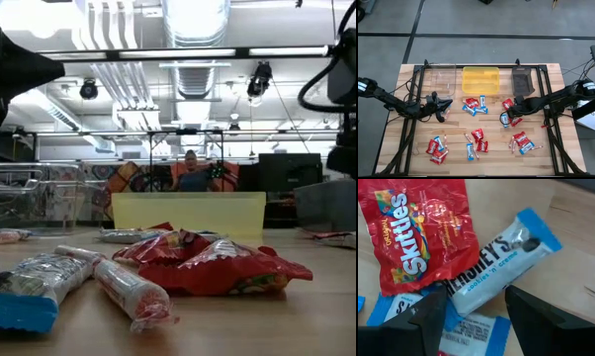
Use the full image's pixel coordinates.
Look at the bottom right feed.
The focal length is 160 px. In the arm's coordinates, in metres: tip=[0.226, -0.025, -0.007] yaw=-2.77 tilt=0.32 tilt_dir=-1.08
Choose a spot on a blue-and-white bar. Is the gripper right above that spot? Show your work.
Blue-and-white bar: at (502, 265)
Where the gripper would land: (479, 293)
Offset right in the picture ≈ 0.014 m
Offset up in the picture ≈ 0.019 m
Picture right, in the arm's axes = (cos(yaw), sin(yaw)) = (cos(-2.77), sin(-2.77)) = (-0.932, -0.363)
Picture up, in the arm's axes = (-sin(yaw), cos(yaw)) = (0.363, -0.932)
Move = offset right · picture right + offset up · picture up = 0.014 · (-0.932, -0.363) + 0.019 · (0.363, -0.932) = (-0.006, -0.023) m
New position = tip + move = (0.226, -0.025) + (-0.006, -0.023) = (0.220, -0.048) m
Length of the move = √((-0.006)² + (-0.023)²) = 0.024 m
Lined up (within 0.02 m)? 0.024 ≥ 0.02, so no
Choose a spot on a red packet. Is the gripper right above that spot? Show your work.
Red packet: at (419, 232)
Where the gripper would land: (479, 293)
Offset right in the picture ≈ -0.041 m
Offset up in the picture ≈ 0.042 m
Picture right, in the arm's axes = (cos(yaw), sin(yaw)) = (cos(-2.77), sin(-2.77)) = (-0.932, -0.363)
Picture up, in the arm's axes = (-sin(yaw), cos(yaw)) = (0.363, -0.932)
Move = offset right · picture right + offset up · picture up = -0.041 · (-0.932, -0.363) + 0.042 · (0.363, -0.932) = (0.053, -0.024) m
New position = tip + move = (0.226, -0.025) + (0.053, -0.024) = (0.279, -0.049) m
Length of the move = √(0.053² + (-0.024)²) = 0.058 m
Lined up (within 0.02 m)? 0.058 ≥ 0.02, so no
